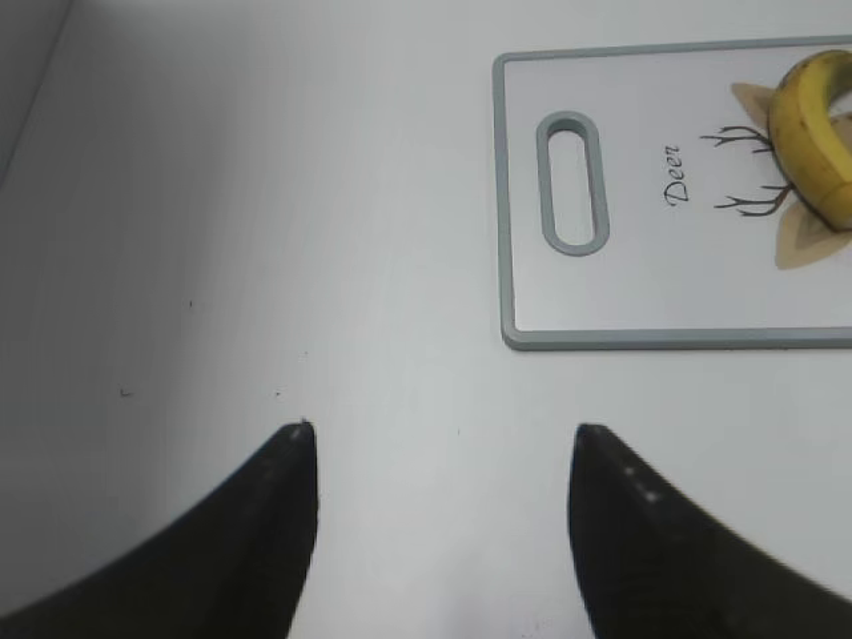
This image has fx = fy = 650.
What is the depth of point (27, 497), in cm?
37.0
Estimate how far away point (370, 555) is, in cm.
33.9
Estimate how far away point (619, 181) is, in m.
0.42
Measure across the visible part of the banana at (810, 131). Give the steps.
Actual span: about 9.5 cm
Edges: (810, 57), (810, 204)
Span in pixels = 204 - 57 = 147 px
